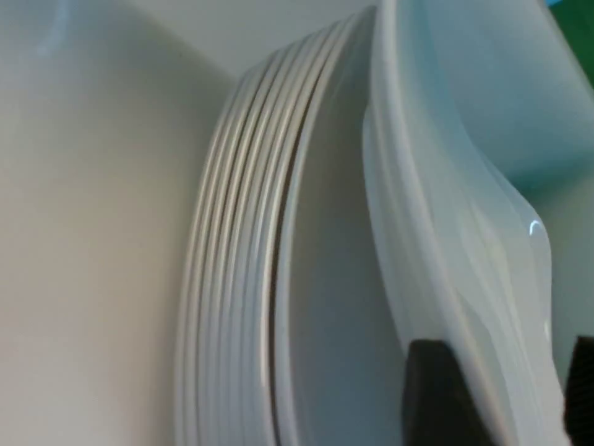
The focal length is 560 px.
closest between point column 232, row 138 and point column 253, row 319 = point column 253, row 319
closest between point column 573, row 231 and point column 167, row 285 = point column 167, row 285
closest between point column 301, row 57 and point column 535, row 78 = point column 301, row 57
point column 543, row 103 depth value (millimeters) = 344
direct distance point column 232, row 138–point column 573, row 231 (millimeters) = 263
